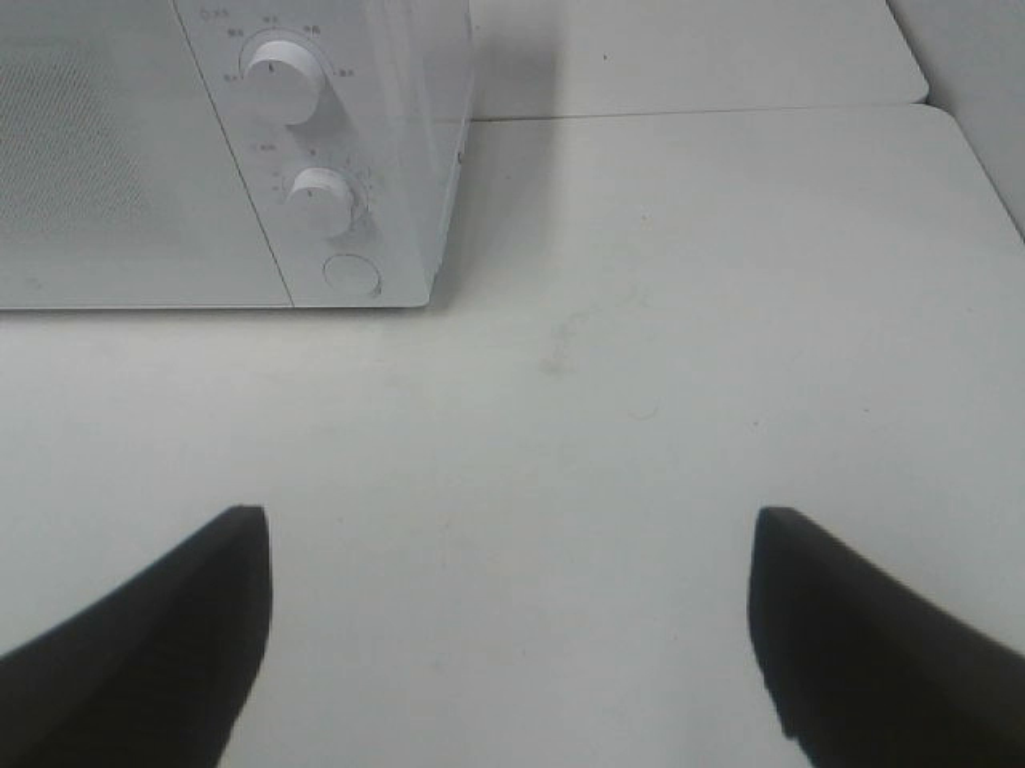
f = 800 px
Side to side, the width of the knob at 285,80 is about 4 centimetres.
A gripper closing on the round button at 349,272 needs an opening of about 3 centimetres.
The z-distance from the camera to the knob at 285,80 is 39 centimetres.
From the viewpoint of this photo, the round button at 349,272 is 51 centimetres away.
